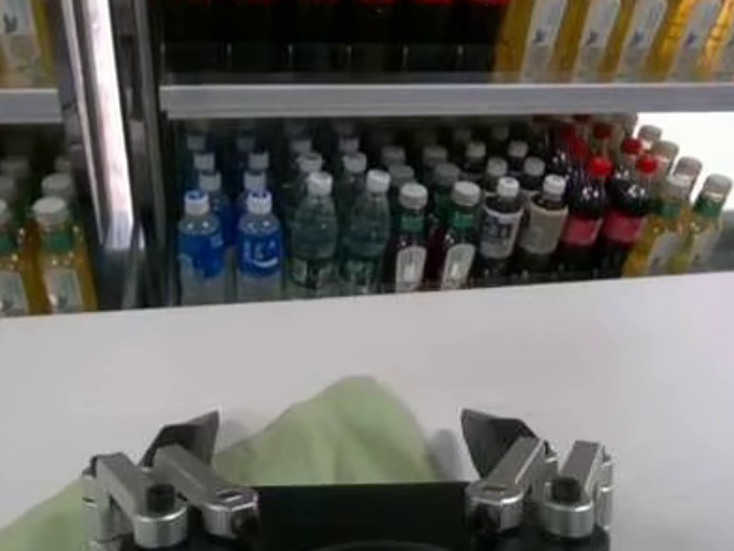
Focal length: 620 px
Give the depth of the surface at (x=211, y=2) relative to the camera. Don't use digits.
Seventy centimetres.
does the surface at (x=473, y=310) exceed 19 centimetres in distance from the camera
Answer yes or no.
Yes.
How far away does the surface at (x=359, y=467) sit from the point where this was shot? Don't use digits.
Twenty-one centimetres.
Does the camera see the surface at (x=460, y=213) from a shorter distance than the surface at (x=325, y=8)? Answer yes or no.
No.
